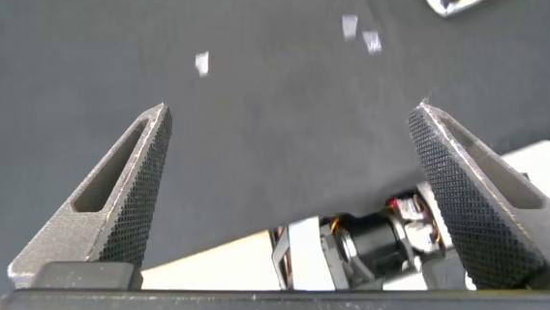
the surface at (422, 201) depth: 395 mm
depth to the surface at (137, 19): 410 mm
closest between the surface at (42, 103) and the surface at (108, 175): the surface at (108, 175)
the surface at (427, 284) distance to camera: 371 mm
farther one between the surface at (441, 40) and the surface at (51, 251): the surface at (441, 40)
line length the surface at (108, 175) to the surface at (441, 40): 467 mm
